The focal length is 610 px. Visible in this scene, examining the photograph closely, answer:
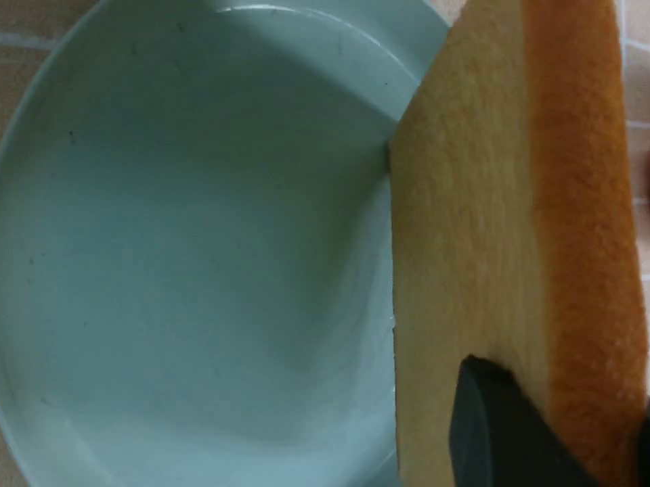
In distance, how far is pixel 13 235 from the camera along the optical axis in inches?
5.64

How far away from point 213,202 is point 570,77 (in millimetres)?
103

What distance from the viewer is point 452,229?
5.67 inches

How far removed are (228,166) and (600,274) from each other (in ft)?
0.363

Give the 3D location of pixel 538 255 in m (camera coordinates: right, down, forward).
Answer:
(0.034, 0.002, 0.100)

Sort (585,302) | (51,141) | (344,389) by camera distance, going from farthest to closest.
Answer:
(344,389)
(51,141)
(585,302)

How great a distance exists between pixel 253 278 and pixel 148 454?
58 millimetres

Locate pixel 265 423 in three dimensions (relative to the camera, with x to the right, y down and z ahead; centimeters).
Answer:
(-1.9, 5.7, 19.2)

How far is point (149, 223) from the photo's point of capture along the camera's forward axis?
0.164m

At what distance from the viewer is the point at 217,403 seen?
18.1cm

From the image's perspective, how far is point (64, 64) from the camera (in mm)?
147

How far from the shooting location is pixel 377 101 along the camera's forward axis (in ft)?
0.698

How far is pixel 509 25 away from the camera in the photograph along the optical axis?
11.1 cm

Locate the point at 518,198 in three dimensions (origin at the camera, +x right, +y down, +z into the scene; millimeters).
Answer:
(33, -8, 108)

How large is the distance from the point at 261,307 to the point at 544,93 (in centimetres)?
11.0

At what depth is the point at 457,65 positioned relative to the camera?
142 mm

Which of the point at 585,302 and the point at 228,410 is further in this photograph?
the point at 228,410

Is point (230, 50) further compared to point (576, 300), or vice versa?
point (230, 50)

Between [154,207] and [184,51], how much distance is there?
0.044 metres

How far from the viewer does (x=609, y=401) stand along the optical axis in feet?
0.299

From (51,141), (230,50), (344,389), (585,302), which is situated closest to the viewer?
(585,302)

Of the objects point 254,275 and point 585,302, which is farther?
point 254,275

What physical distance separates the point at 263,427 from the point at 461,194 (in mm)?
101
